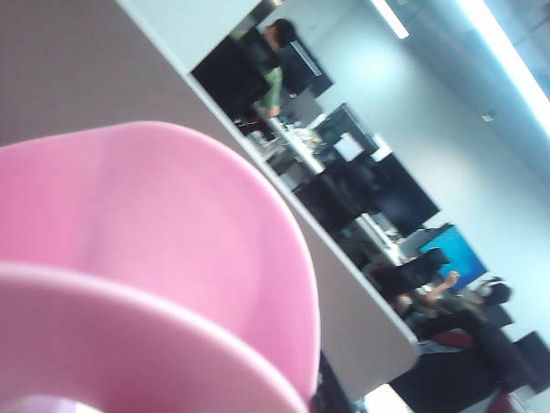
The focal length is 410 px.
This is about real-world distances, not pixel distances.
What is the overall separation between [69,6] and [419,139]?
4.235 meters

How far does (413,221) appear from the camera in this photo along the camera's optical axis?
3.362 meters

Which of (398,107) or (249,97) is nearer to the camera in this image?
(249,97)

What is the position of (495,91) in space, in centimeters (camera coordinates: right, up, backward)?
(226.0, 117.5, -419.7)

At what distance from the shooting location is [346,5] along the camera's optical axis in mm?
4642

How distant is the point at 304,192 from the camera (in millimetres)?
3246

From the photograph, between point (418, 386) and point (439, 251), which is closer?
point (418, 386)

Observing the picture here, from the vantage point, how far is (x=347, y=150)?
334.0 cm

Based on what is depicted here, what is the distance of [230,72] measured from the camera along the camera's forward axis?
2.596 metres

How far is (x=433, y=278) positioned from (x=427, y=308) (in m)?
0.273

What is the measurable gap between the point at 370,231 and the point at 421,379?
1495 mm

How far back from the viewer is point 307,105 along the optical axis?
3.580m

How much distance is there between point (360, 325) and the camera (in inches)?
22.91

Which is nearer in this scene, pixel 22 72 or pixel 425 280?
pixel 22 72

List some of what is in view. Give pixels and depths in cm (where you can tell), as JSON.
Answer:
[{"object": "watering can", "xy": [160, 259]}, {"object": "grey partition", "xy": [68, 69], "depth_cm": 51.7}]

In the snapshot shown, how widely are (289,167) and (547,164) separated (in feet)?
8.523

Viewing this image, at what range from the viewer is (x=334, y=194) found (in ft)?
10.460

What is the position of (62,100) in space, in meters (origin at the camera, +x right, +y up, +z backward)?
(-0.271, 0.135, -0.532)
